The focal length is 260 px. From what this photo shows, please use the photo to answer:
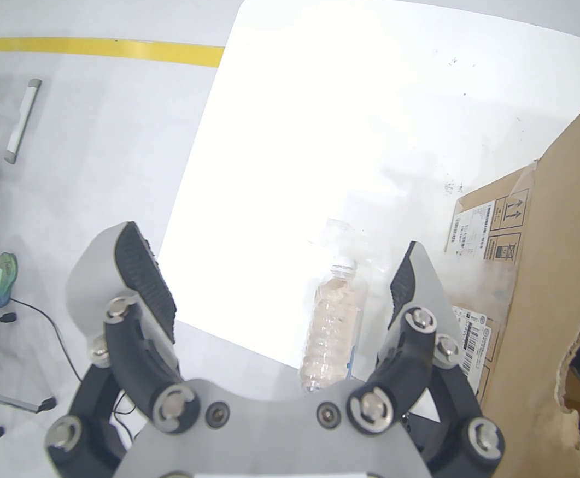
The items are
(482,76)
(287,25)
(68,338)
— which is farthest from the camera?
(68,338)

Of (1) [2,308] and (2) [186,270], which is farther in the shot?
(1) [2,308]

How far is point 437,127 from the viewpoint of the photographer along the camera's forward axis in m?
0.38

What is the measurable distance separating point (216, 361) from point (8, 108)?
1.70 m

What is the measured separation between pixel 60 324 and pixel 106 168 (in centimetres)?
75.6

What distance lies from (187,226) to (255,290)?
0.508 feet

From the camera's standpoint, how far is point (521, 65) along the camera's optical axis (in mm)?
360

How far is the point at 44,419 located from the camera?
3.595ft

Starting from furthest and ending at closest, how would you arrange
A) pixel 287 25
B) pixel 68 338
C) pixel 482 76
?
pixel 68 338 > pixel 287 25 > pixel 482 76

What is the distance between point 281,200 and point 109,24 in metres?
1.62

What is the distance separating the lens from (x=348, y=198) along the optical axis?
15.32 inches

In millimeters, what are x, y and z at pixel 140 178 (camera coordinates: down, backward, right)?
(-270, -1113, -668)

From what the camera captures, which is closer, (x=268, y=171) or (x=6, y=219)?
(x=268, y=171)

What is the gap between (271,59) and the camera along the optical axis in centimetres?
42.1

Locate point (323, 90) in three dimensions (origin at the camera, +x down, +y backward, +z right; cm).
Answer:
(-23.5, -40.5, 5.3)

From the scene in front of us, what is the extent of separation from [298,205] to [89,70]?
5.070ft

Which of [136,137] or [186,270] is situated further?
[136,137]

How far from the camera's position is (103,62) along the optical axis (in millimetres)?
1194

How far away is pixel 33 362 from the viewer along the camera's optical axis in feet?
3.71

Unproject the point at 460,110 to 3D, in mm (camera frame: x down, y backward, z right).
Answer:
(-185, -372, 246)

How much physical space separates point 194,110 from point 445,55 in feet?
3.33

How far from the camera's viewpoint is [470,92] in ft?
1.22

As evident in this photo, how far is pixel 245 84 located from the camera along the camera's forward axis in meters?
0.43
